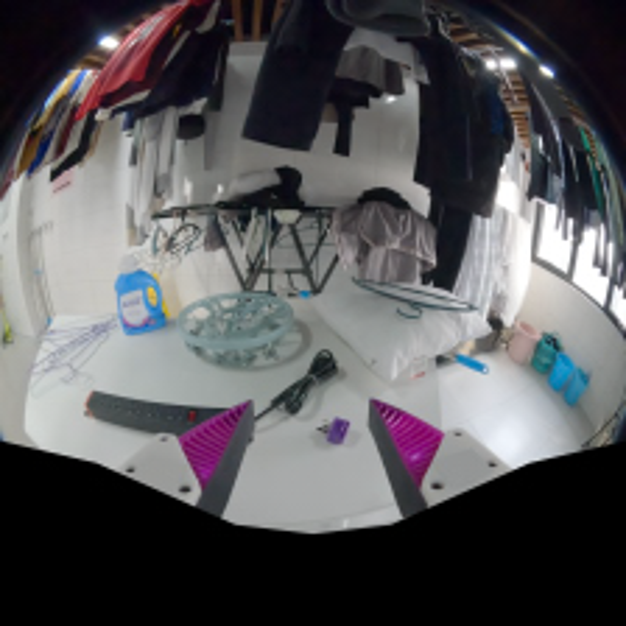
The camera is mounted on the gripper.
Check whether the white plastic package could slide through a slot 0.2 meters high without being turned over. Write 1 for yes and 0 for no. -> 1
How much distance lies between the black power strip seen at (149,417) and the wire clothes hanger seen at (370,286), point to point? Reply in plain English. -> roughly 0.630 meters
